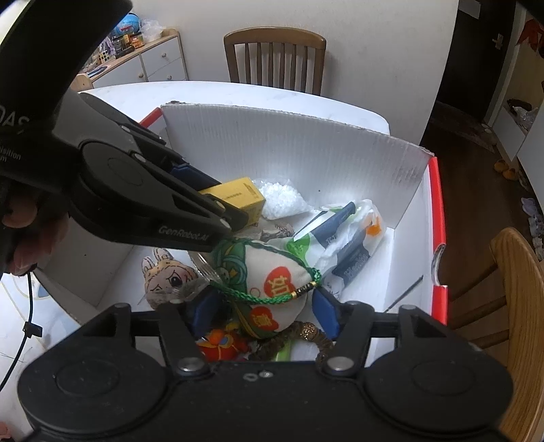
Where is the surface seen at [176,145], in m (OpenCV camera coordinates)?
(-0.108, -0.104, 0.276)

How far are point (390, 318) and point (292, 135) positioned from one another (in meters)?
0.185

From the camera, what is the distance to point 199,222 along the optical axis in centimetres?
10.9

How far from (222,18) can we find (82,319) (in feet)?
4.343

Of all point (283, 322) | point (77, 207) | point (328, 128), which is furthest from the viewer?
point (328, 128)

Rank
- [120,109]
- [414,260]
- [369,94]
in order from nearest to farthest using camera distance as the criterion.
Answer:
[414,260]
[120,109]
[369,94]

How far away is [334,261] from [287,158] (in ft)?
0.377

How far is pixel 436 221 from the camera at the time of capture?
0.466 feet

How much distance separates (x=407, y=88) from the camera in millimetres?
880

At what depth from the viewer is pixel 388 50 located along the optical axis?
0.775 m

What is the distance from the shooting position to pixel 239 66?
1018 millimetres

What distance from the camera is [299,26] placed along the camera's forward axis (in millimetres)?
830

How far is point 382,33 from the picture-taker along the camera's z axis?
724mm

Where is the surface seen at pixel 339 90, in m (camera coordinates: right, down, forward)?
(0.343, -0.673, 1.033)

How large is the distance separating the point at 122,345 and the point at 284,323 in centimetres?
10.6

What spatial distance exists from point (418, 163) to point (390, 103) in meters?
1.066

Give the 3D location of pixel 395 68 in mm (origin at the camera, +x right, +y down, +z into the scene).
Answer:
(561, -718, 829)

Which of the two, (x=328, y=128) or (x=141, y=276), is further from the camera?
(x=141, y=276)

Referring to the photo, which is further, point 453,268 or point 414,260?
point 453,268

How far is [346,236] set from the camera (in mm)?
199

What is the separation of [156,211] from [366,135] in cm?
17.9

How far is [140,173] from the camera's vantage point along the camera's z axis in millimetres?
96

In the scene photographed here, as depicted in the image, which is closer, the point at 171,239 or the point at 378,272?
the point at 171,239
